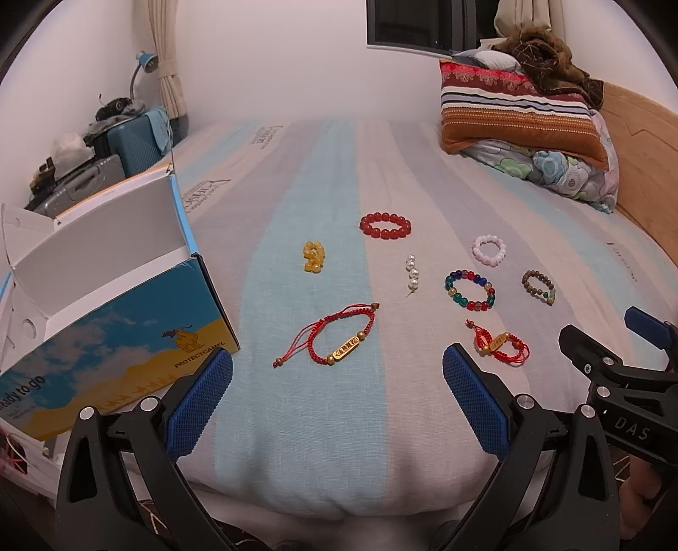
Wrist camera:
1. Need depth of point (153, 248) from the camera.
322 millimeters
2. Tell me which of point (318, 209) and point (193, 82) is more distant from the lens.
point (193, 82)
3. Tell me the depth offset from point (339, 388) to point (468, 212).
238 millimeters
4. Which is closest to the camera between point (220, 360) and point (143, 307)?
point (220, 360)
